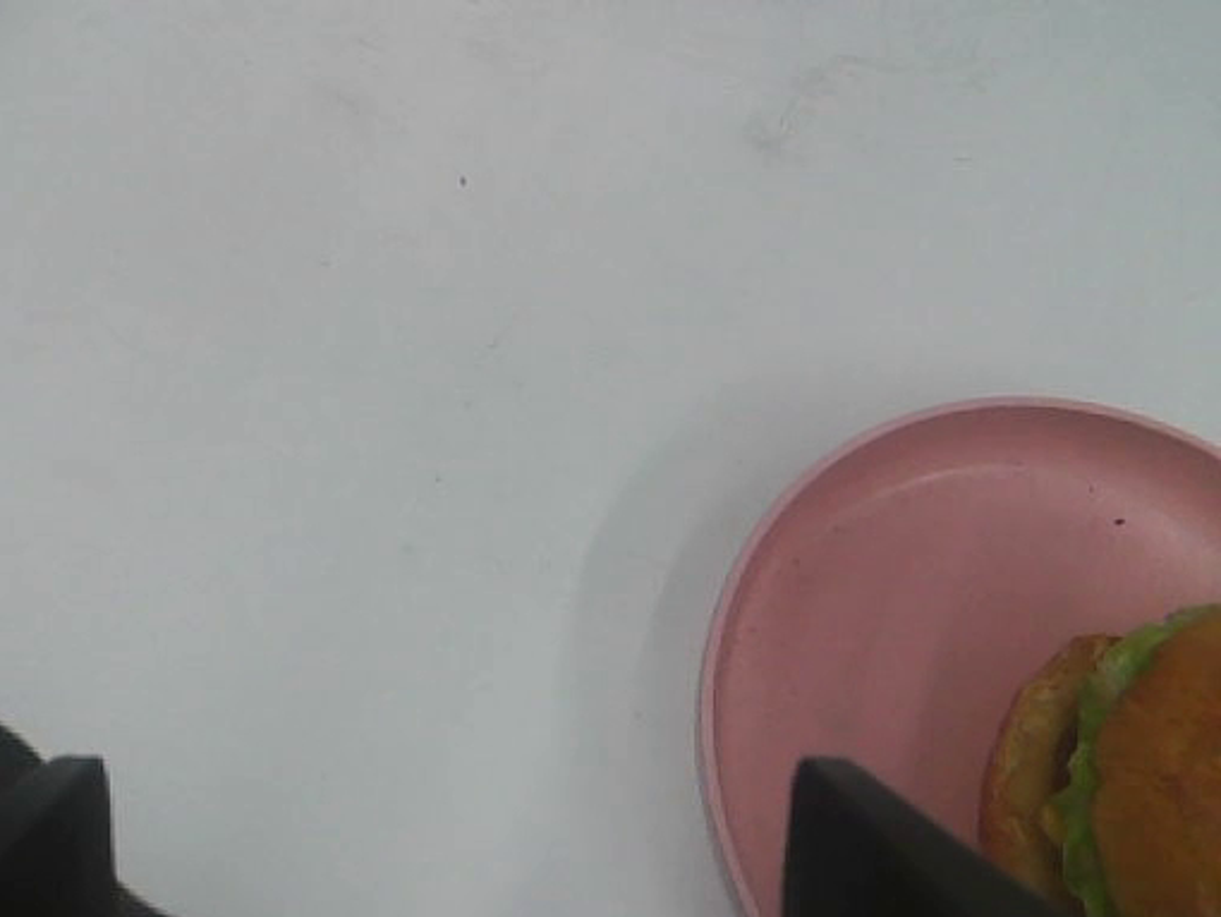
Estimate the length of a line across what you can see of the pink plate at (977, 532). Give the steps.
True span ≈ 8.7 cm
Edge pixels: (785, 495), (1001, 715)
Span in pixels = √((1001 - 785)² + (715 - 495)²) = 308 px
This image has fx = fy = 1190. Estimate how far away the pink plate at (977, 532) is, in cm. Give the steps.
Depth = focal length × true span / span in pixels = 1190 × 8.7 / 308 = 33.6 cm
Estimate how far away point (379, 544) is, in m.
0.35
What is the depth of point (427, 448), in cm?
35.9
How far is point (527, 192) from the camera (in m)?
0.39
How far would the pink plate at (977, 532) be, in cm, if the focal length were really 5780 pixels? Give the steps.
Depth = focal length × true span / span in pixels = 5780 × 8.7 / 308 = 163.3 cm
